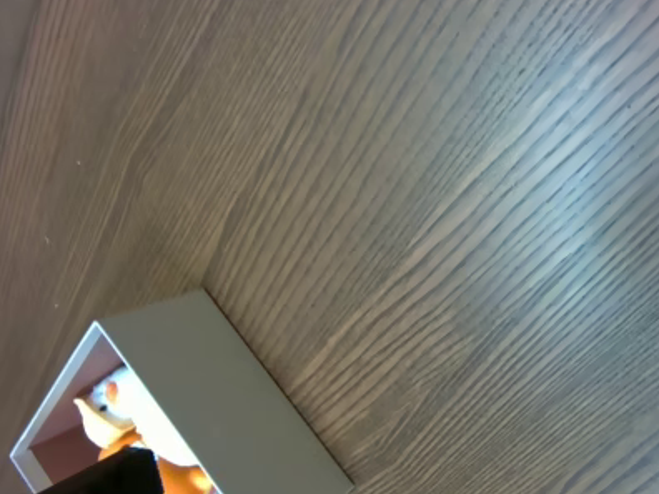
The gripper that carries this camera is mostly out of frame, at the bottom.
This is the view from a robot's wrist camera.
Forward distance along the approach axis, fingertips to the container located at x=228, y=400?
Around 22.8 cm.

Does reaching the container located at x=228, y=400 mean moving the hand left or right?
Left.

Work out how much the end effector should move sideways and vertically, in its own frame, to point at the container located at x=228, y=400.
Left by 12.4 cm; down by 15.4 cm.

